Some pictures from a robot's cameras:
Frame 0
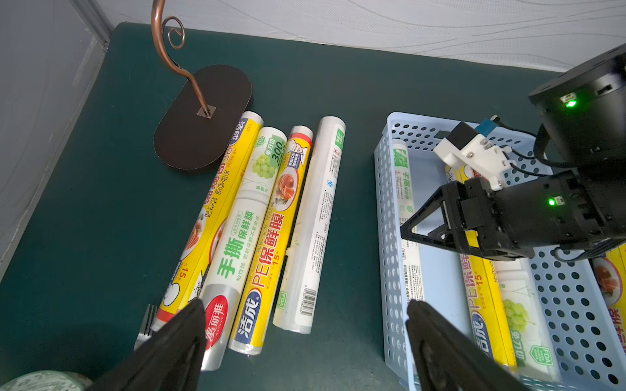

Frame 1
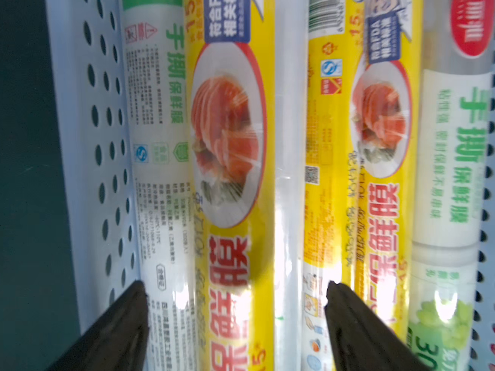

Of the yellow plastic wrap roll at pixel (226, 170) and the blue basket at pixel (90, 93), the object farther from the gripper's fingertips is the blue basket.
